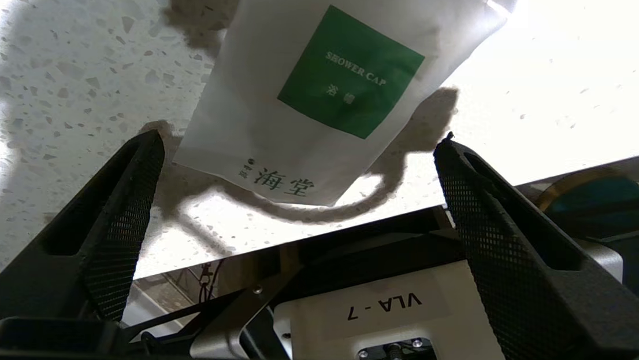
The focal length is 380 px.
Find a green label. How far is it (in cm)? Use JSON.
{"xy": [355, 69], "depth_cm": 9.7}
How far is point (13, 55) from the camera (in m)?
0.12
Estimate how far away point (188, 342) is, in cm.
35.8
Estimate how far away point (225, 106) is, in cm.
11.0
